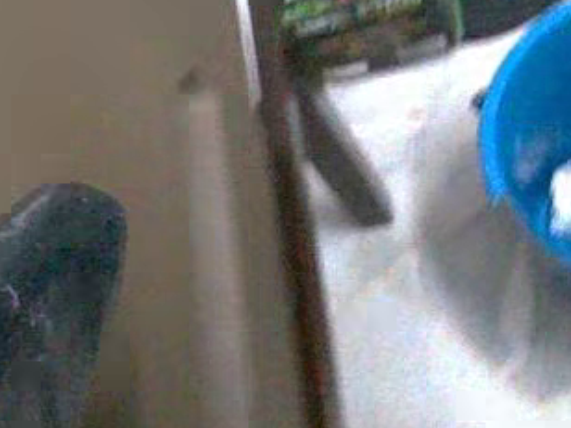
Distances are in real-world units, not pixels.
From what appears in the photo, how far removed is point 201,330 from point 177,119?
0.07 metres

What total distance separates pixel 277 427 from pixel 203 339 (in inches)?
1.47

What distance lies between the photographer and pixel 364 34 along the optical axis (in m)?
0.81

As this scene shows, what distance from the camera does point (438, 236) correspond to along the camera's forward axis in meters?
0.80

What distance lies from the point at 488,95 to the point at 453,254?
0.847 ft

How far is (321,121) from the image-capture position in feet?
2.00

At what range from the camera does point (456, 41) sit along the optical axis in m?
0.85

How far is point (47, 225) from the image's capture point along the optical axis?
0.08 m

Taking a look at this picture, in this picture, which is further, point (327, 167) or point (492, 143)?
point (327, 167)

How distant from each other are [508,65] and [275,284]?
387 millimetres

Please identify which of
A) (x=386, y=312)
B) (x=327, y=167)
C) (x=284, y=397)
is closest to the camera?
(x=284, y=397)

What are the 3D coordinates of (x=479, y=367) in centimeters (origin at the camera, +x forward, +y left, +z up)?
(74.6, -19.2, -15.2)

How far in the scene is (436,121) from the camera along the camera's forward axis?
845 mm

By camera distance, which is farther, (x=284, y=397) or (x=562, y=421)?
(x=562, y=421)

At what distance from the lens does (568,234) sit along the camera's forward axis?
2.407 feet

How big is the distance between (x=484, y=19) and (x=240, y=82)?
2.086 feet

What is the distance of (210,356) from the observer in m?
0.22

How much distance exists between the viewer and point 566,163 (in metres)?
0.75

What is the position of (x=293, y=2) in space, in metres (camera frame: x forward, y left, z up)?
(0.788, -0.008, 0.223)

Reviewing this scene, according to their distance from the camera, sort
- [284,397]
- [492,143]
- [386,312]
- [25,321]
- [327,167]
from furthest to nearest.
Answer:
[386,312]
[327,167]
[492,143]
[284,397]
[25,321]

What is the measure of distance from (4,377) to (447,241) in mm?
758

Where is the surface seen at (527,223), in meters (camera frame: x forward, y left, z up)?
(0.530, -0.172, -0.007)

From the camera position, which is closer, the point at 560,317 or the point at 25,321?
the point at 25,321
